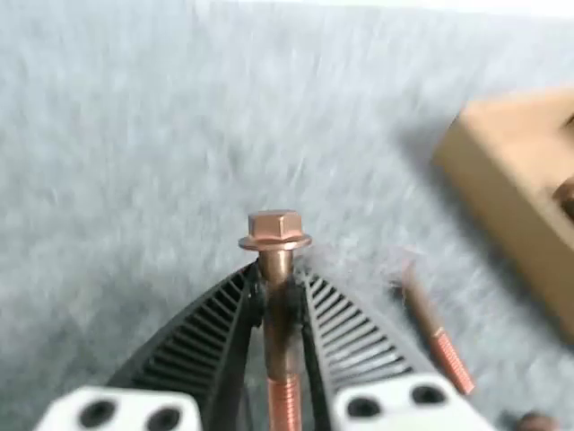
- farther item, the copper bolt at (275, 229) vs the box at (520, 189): the box
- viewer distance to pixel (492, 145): 233 millimeters
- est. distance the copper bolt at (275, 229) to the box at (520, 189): 156 millimeters
